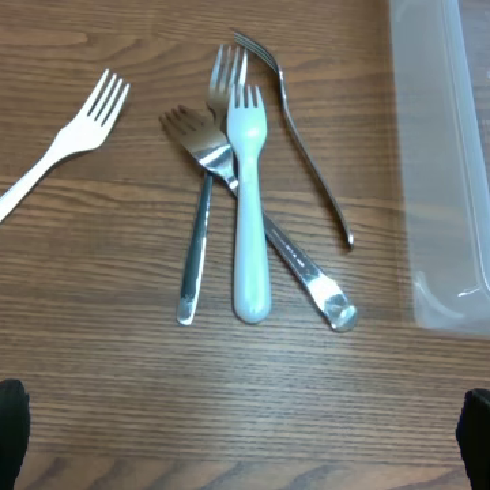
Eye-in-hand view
Comparing the metal fork located at 242,40 with the thin metal handle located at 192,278, the object closer to the gripper's fingertips is the thin metal handle.
Along the image's vertical axis, the thin metal handle is displaced from the white plastic fork located at 247,113 in this direction: down.
